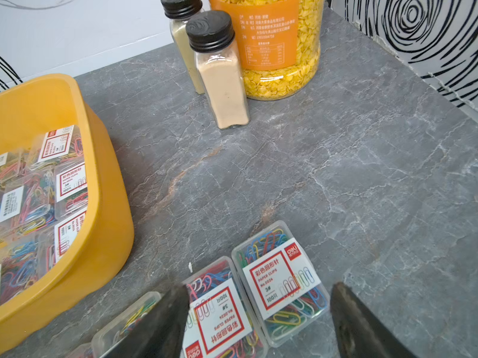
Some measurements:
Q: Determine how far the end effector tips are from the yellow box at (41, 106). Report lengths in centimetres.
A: 33.1 cm
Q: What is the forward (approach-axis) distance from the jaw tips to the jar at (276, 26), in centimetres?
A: 17.6 cm
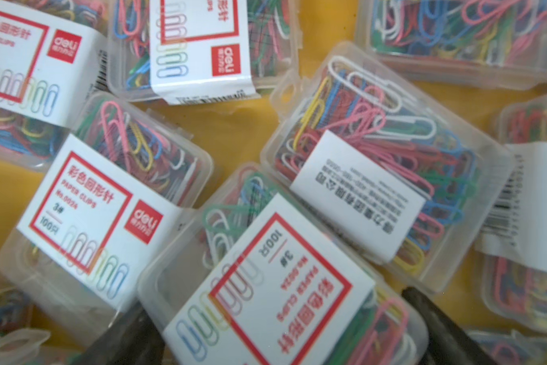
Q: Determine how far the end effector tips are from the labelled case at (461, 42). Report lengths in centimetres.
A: 10.3 cm
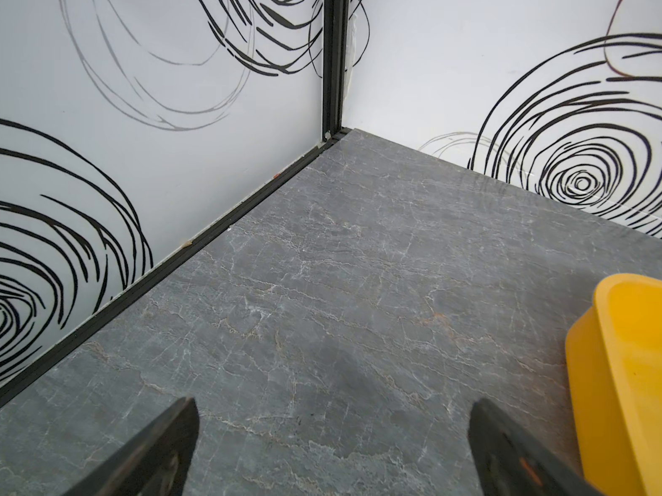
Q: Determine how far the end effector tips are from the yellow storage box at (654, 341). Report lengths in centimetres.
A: 33.7 cm
